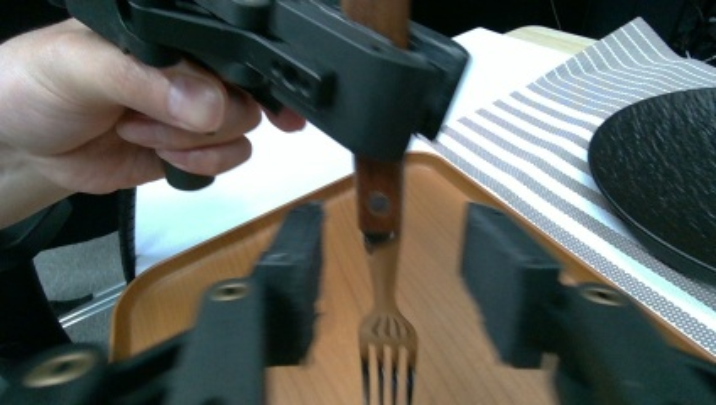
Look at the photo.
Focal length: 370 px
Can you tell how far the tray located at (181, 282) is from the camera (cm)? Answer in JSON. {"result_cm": 26.8}
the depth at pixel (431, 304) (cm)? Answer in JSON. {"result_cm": 21.7}
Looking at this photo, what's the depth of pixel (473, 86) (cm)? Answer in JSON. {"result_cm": 40.5}
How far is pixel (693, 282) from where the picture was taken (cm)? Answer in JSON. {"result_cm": 20.1}
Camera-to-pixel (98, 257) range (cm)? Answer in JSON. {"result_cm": 138.4}
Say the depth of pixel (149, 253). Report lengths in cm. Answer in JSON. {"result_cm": 30.2}
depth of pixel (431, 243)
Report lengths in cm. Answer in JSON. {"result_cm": 25.0}
